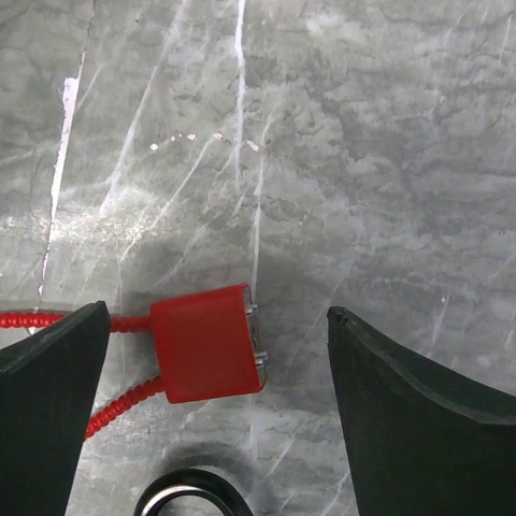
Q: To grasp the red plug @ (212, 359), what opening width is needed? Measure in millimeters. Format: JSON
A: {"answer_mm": 32}
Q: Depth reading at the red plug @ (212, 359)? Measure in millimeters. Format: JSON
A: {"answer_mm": 144}
